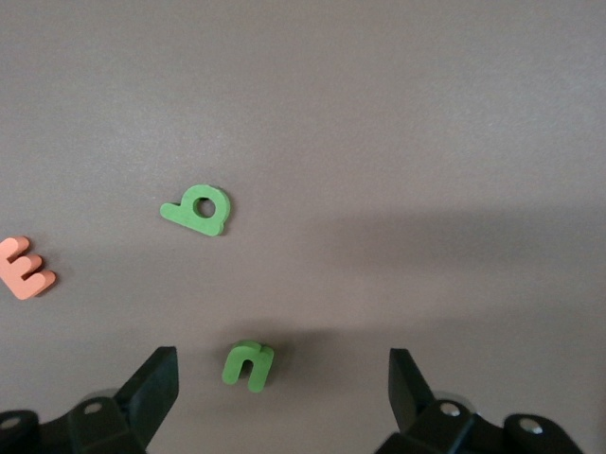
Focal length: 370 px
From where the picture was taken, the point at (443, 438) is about 3.6 inches away.
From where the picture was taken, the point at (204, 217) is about 7.5 inches away.
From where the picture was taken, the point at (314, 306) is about 7.8 inches away.
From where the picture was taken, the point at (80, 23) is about 7.3 inches away.
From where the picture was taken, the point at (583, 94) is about 7.1 inches away.
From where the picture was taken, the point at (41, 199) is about 7.7 inches away.
